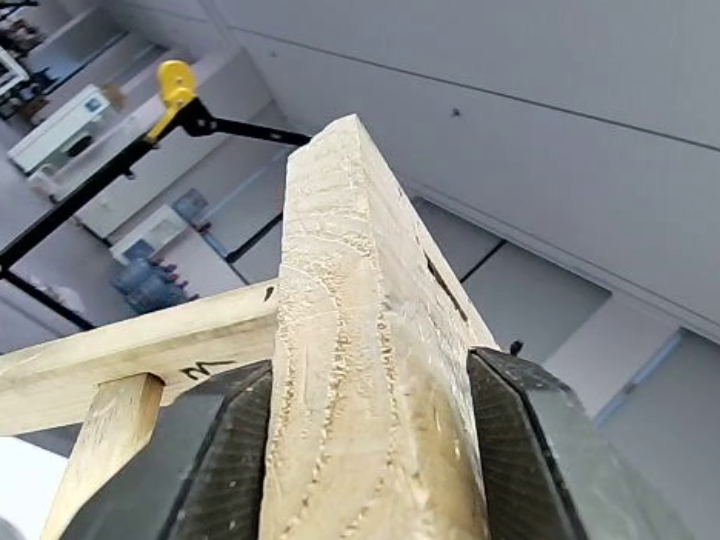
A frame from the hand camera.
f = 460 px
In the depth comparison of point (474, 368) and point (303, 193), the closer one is point (474, 368).
